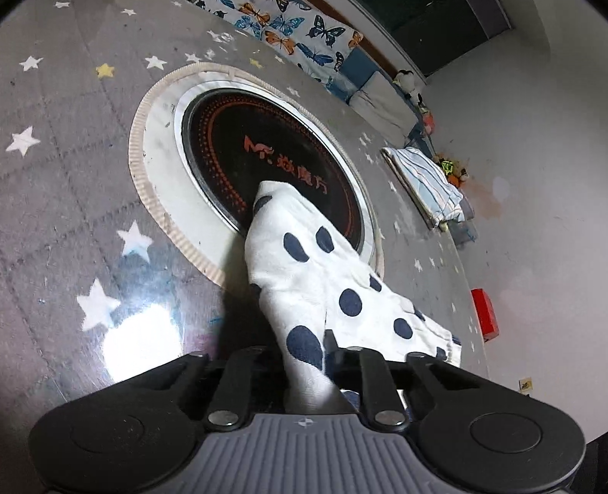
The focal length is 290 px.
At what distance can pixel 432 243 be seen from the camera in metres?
0.534

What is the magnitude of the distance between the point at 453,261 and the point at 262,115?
537 mm

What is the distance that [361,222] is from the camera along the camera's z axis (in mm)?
343

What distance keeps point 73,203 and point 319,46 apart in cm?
186.6

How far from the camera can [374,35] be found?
1.999m

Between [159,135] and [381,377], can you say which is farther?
[159,135]

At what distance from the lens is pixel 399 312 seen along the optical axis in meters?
0.206

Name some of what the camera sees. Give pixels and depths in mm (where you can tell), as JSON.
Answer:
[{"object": "red box", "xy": [484, 313], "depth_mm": 1319}, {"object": "folded striped cloth", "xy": [424, 185], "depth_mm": 564}, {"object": "round black cooktop", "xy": [266, 159], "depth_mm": 265}, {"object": "grey star-patterned table", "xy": [66, 159]}, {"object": "butterfly-patterned bench", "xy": [289, 24], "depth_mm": 1345}]

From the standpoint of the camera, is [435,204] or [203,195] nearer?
[203,195]

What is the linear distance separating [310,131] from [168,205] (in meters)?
0.260

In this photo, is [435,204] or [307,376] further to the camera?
[435,204]

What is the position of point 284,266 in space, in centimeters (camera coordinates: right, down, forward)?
(-1.1, 1.1, 15.5)

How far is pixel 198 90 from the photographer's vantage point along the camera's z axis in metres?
0.238

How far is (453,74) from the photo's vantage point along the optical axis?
2265 mm

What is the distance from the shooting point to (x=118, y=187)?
0.141m

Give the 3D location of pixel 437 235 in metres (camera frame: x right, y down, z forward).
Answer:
(0.298, -0.029, 0.593)

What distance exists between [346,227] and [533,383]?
1.784 meters

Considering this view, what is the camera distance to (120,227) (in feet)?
0.435
